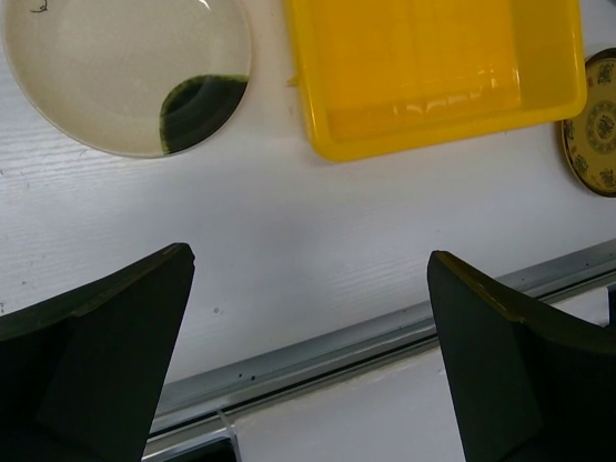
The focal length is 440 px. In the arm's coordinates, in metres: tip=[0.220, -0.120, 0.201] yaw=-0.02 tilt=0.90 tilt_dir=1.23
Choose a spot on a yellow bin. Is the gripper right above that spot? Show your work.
Yellow bin: pixel (430, 39)
Where the gripper would land: (226, 219)
Error right in the image ≈ 0.172 m
Error up in the image ≈ 0.152 m
Image right, in the arm's axes = (cos(yaw), sin(yaw)) = (cos(-0.02), sin(-0.02)) = (1.000, -0.020)
Image up, in the arm's axes = (-sin(yaw), cos(yaw)) = (0.020, 1.000)
Move = error right * image right + error up * image up = 0.172 * (1.000, -0.020) + 0.152 * (0.020, 1.000) = (0.175, 0.149) m
New position = tip + move = (0.220, -0.120) + (0.175, 0.149) = (0.395, 0.029) m
Length of the move = sqrt(0.175^2 + 0.149^2) = 0.230 m
Lined up (within 0.02 m)? 0.230 >= 0.02, so no
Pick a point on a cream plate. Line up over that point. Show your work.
Cream plate: pixel (127, 30)
Where the gripper would land: (226, 219)
Error right in the image ≈ -0.068 m
Error up in the image ≈ 0.131 m
Image right, in the arm's axes = (cos(yaw), sin(yaw)) = (cos(-0.02), sin(-0.02)) = (1.000, -0.020)
Image up, in the arm's axes = (-sin(yaw), cos(yaw)) = (0.020, 1.000)
Move = error right * image right + error up * image up = -0.068 * (1.000, -0.020) + 0.131 * (0.020, 1.000) = (-0.065, 0.132) m
New position = tip + move = (0.220, -0.120) + (-0.065, 0.132) = (0.155, 0.012) m
Length of the move = sqrt((-0.065)^2 + 0.132^2) = 0.147 m
Lined up before the move (within 0.02 m)? 0.147 >= 0.02, so no
